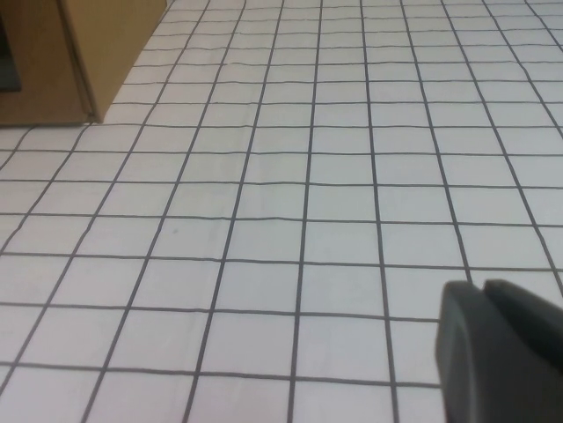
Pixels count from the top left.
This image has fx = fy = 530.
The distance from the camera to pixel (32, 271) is 32.6 centimeters.
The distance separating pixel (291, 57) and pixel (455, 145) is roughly 21.3 centimeters.
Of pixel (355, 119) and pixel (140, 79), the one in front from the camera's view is pixel (355, 119).
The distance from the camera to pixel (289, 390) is 25.5 centimeters.
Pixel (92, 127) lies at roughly 45.4 centimeters from the camera.
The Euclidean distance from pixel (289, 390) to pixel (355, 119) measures 25.8 centimeters.
